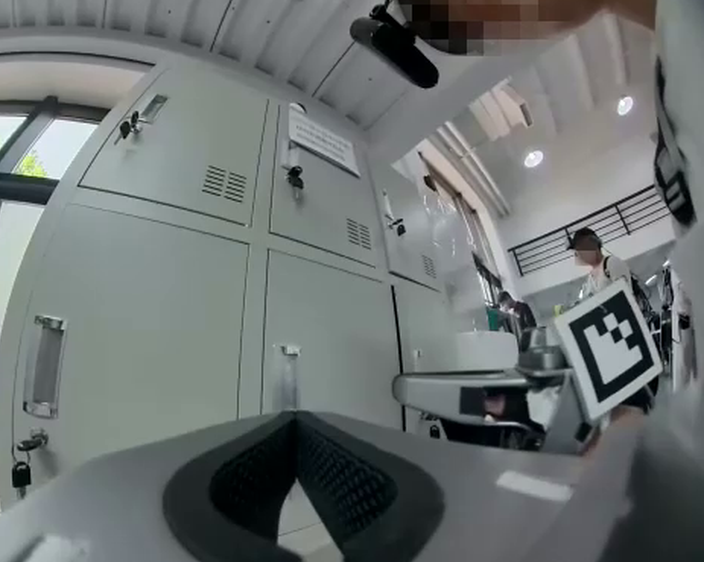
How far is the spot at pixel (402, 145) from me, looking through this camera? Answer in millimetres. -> ~1666 millimetres.
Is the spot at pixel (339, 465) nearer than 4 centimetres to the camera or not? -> No.
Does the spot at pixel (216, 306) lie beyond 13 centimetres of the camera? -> Yes.
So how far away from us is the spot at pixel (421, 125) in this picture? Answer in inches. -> ~59.7 inches.
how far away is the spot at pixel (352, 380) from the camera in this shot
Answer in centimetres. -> ~35.4 centimetres.
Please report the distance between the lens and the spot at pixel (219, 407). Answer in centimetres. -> ~20.9 centimetres.
